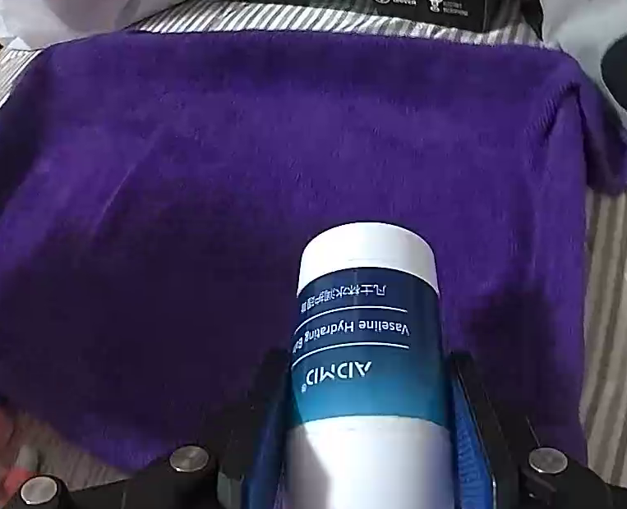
By my estimate, the point at column 79, row 407 is 19.7 centimeters from the camera.
The point at column 613, row 298 lies at roughly 18.2 centimeters from the camera.
The depth of the point at column 518, row 197 is 20.5 centimeters.
Seen from the camera, the point at column 182, row 302 lies at a depth of 21.5 centimeters.
